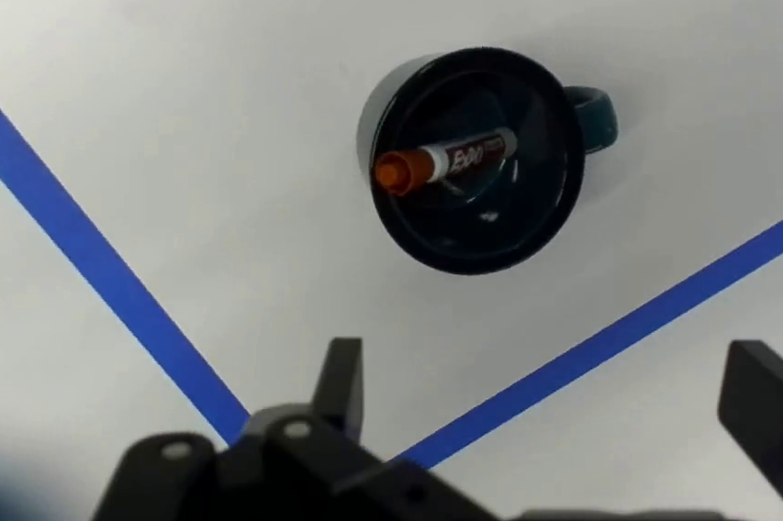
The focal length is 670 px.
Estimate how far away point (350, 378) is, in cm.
13.6
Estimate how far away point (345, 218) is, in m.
0.394
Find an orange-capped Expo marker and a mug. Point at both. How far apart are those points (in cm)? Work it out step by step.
Orange-capped Expo marker: at (410, 168), depth: about 28.3 cm
Mug: at (471, 223), depth: about 36.7 cm
Difference across the image: about 3.6 cm
Depth difference = 36.7 - 28.3 = 8.4 cm
Distance = sqrt(difference across the image^2 + depth difference^2) = sqrt(3.6^2 + 8.4^2) = 9.1 cm
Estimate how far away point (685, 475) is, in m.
0.516
